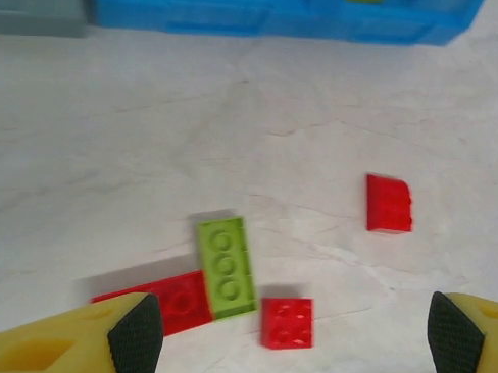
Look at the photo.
Which direction, right or left, would a camera pan that heads away from the flat red plastic brick at (x=170, y=300)?
right
Which of the flat red plastic brick at (x=170, y=300) or the red sloped brick at (x=388, y=203) would a right-to-left scan of the image pass over first?
the red sloped brick
In standard image coordinates, is the x value of the red sloped brick at (x=388, y=203) greater than half the image width?
yes
If the photo is revealed on screen with a downward wipe, which of the flat red plastic brick at (x=170, y=300) or the red sloped brick at (x=388, y=203) shows up first?
the red sloped brick
